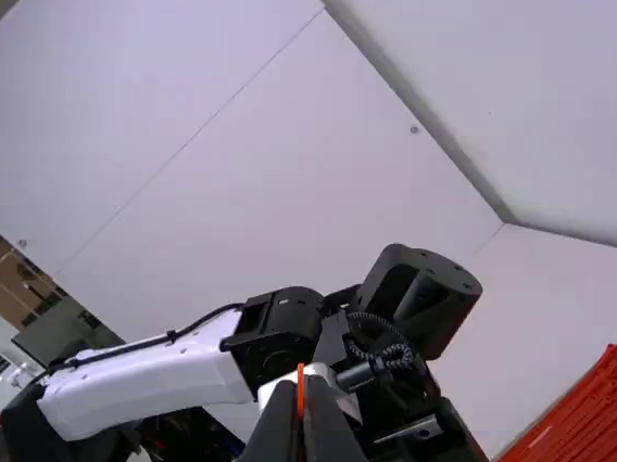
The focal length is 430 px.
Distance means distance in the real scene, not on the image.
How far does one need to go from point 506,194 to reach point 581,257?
0.237m

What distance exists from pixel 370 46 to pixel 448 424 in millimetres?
846

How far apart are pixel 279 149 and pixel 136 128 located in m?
0.280

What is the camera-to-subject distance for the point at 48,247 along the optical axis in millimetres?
828

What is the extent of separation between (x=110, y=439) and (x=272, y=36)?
28.94 inches

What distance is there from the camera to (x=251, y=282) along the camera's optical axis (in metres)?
0.896

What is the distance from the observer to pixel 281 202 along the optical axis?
34.68 inches

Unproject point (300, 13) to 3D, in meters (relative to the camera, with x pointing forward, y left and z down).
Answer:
(0.835, 0.016, -0.422)

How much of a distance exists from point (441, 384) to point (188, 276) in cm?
52.8

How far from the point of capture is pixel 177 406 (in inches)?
12.89

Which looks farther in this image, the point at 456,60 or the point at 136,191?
the point at 136,191

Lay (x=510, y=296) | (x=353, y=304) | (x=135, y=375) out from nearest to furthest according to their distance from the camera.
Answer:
(x=353, y=304)
(x=135, y=375)
(x=510, y=296)

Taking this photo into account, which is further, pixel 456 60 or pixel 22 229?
pixel 22 229

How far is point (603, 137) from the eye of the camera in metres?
0.579

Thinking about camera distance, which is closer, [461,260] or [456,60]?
[456,60]

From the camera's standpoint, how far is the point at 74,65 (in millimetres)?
788

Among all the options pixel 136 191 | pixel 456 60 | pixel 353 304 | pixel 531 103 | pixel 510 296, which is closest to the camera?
pixel 353 304

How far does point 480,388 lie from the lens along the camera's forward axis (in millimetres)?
660

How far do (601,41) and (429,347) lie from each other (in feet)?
1.394

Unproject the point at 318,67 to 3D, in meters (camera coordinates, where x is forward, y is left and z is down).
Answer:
(0.854, -0.020, -0.324)

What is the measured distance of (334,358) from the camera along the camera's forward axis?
21.2 cm

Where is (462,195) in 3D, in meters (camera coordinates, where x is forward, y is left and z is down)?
(0.943, -0.336, -0.077)

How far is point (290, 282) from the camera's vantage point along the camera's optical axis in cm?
90.8
